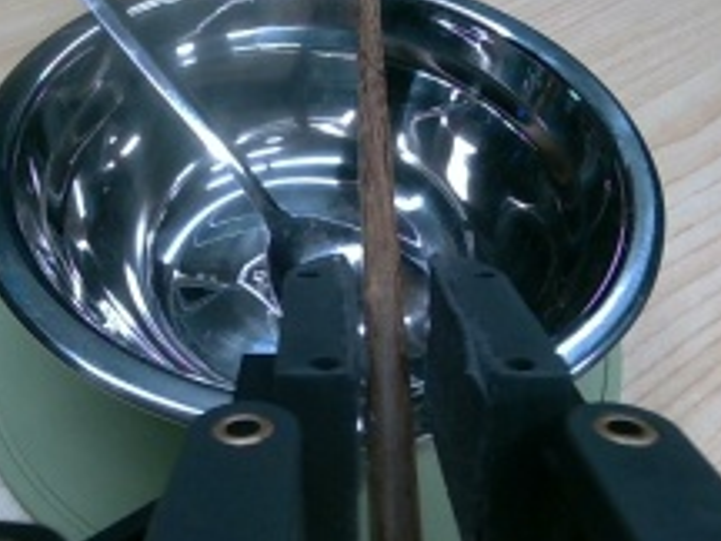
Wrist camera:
Q: what depth is the metal spoon @ (125, 38) at
In inches, please. Use a full sentence.
A: The camera is separated from the metal spoon @ (125, 38) by 6.5 inches.
Q: What distance separates the steel bowl @ (111, 95) from the camera, in inches? Use a full sentence.
A: Along the camera's viewing axis, the steel bowl @ (111, 95) is 6.5 inches out.
Q: Work out how far the pale green plate @ (21, 429) is from the camera's viewpoint. In inches, please. Use a full sentence.
A: The pale green plate @ (21, 429) lies at roughly 5.9 inches from the camera.
Q: does the dark wooden chopstick @ (382, 208) exceed 10 inches in distance from the camera
Return a boolean.
A: False
Q: Along the viewing direction, how far away is the spot at (238, 125), in inches? Tell me briefly.
A: The scene depth at the spot at (238, 125) is 7.3 inches.
